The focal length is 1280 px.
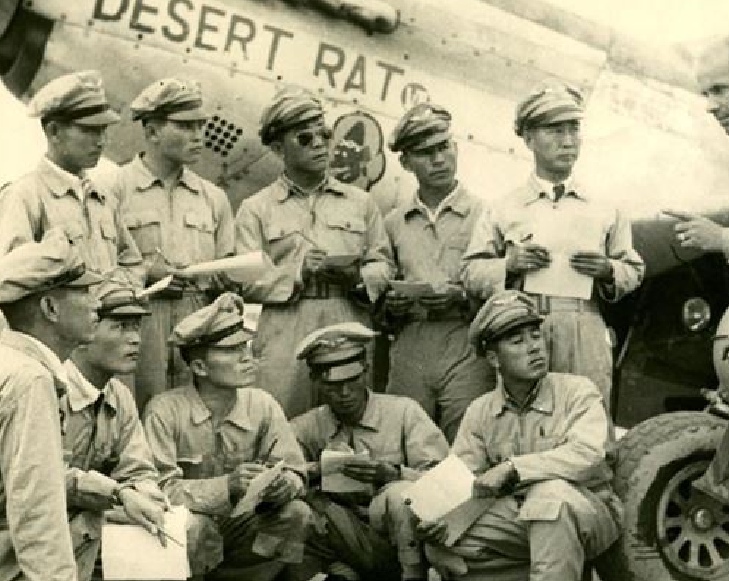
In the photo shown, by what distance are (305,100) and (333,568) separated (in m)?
2.07

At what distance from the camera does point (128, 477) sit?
454 cm

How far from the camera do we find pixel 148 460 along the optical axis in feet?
15.3

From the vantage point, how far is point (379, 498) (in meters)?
5.16

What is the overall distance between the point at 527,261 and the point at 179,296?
1495 millimetres

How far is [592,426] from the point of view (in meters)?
4.99

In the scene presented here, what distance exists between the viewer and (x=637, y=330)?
6.84 metres

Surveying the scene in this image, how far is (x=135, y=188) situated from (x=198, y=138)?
1.19 feet

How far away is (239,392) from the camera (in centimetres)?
527

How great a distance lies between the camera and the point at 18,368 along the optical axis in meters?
3.54

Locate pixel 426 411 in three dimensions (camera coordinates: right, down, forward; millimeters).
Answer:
(281, 548, 5772)

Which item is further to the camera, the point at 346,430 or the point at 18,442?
the point at 346,430

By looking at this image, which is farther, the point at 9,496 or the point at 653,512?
the point at 653,512

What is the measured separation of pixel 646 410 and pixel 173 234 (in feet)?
9.25

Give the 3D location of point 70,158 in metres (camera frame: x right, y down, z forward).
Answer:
(-1.18, -0.53, 5.19)

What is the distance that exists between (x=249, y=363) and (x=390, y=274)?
84cm

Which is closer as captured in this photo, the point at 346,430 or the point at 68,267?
the point at 68,267

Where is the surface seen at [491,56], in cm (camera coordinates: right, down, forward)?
(67, -124, 677)

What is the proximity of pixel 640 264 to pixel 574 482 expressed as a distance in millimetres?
1039

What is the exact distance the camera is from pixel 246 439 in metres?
5.17

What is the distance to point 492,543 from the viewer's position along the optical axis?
4.95 meters
